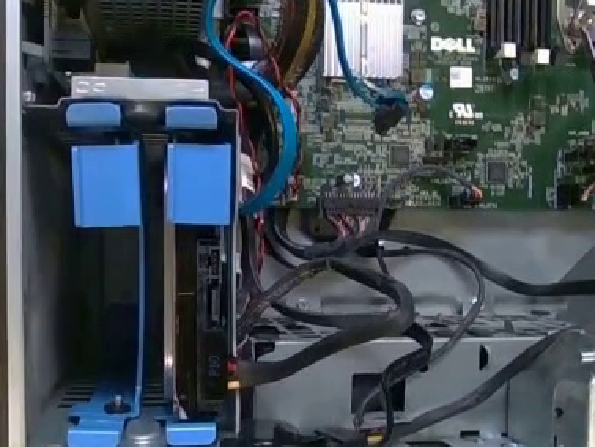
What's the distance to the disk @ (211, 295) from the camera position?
20.9 cm
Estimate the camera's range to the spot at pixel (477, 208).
37.6 cm
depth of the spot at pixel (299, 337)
27.3 cm
